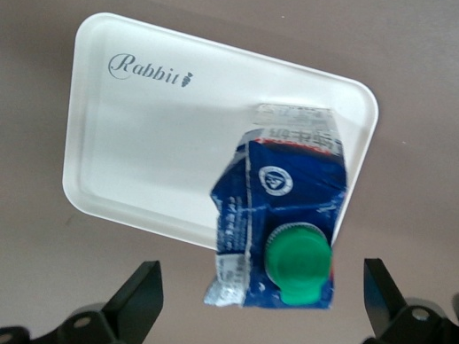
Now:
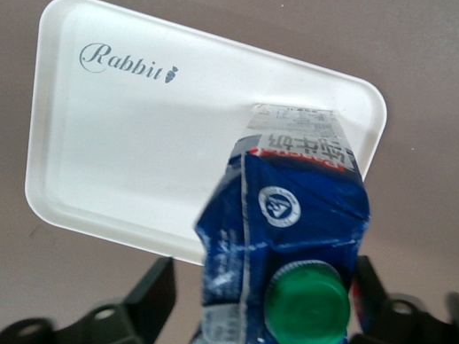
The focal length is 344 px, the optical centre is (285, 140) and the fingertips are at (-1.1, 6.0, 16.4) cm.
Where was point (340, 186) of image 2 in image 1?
[325, 166]
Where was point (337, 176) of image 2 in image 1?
[323, 159]
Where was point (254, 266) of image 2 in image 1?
[256, 224]
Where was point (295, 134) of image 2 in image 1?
[293, 128]
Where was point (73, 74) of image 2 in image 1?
[102, 80]
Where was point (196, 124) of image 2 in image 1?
[208, 123]
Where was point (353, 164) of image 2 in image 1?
[339, 150]
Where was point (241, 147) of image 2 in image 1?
[247, 138]
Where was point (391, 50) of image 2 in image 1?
[381, 54]
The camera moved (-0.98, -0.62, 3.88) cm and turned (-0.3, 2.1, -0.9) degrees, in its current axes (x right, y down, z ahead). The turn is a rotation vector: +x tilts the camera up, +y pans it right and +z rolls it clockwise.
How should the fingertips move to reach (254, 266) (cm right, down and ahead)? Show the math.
Match in image 1: (256, 224)
Lens distortion: small
With the camera's turn undone = (256, 224) rotated by (0.3, -2.1, 0.9) degrees = (242, 222)
Shift in y = 222 − 266 = -44 px
Pixels from centre = 222 − 140 = 82 px
Depth = (focal length × move down − pixels from centre × move ahead) ÷ shift = (344 × (-0.62) − 82 × 3.88) ÷ (-44) = (-213.28 − 318.16) ÷ (-44) = -531.44 ÷ (-44) = 12.1 cm
Right of the camera = (x − centre x) × depth ÷ focal length = (254 − 285) × 12.1 ÷ 344 = -1.1 cm
Down from the camera = (y − centre y) × depth ÷ focal length = (266 − 140) × 12.1 ÷ 344 = 4.4 cm
From the fingertips = (right, down, depth) − fingertips = (-1.1, 4.4, 12.1) − (-1.1, 6.0, 16.4) = (0.0, -1.6, -4.3) cm
Between the fingers? no
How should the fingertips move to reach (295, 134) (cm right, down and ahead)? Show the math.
Match in image 1: (293, 128)
Lens distortion: small, but the parallax is too slight for a reliable depth
Depth ≈ 19.6 cm
Right of the camera = (x − centre x) × depth ÷ focal length = (295 − 285) × 19.6 ÷ 344 = 0.6 cm
Down from the camera = (y − centre y) × depth ÷ focal length = (134 − 140) × 19.6 ÷ 344 = -0.3 cm
From the fingertips = (right, down, depth) − fingertips = (0.6, -0.3, 19.6) − (-1.1, 6.0, 16.4) = (1.7, -6.3, 3.2) cm
Between the fingers? no
